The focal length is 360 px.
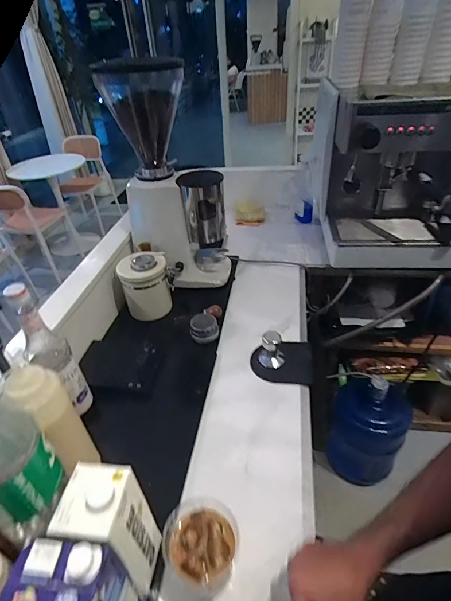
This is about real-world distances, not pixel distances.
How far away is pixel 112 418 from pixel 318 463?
96.4 cm

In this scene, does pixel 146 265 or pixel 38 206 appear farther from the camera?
pixel 38 206

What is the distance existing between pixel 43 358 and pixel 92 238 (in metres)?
2.275

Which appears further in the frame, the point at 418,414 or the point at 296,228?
the point at 418,414

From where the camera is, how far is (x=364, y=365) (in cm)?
136.1

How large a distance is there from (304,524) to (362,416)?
71.3 cm

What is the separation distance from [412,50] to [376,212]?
0.413 meters

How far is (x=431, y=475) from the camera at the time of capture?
385 mm

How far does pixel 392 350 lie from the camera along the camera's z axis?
51.51 inches

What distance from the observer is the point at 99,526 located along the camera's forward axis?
1.233 ft

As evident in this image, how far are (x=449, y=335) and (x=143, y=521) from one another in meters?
1.245

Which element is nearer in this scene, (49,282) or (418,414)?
(418,414)

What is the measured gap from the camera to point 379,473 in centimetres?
122.5

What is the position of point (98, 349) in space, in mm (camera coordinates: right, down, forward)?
(-294, 113, 828)

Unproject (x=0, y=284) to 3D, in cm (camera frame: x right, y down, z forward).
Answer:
(-135.4, -9.9, 215.3)

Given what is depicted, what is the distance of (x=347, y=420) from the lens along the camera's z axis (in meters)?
1.176

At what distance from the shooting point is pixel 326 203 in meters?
1.112

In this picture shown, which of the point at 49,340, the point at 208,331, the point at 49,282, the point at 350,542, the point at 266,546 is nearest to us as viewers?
the point at 350,542

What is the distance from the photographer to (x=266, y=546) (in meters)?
0.528

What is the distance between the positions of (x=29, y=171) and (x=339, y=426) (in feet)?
7.926

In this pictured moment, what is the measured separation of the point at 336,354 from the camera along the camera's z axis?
135.0 centimetres

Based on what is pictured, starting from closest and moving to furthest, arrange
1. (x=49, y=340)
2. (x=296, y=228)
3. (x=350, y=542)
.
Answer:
(x=350, y=542), (x=49, y=340), (x=296, y=228)

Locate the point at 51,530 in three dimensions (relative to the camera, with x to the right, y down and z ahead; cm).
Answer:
(-18.6, 24.6, 38.3)
